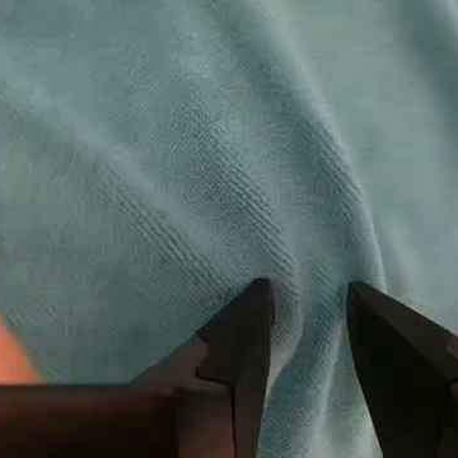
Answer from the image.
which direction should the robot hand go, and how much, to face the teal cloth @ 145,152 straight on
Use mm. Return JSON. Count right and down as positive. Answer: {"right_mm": -42, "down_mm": -39}
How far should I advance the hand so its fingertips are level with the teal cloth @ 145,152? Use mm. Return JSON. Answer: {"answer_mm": 6}
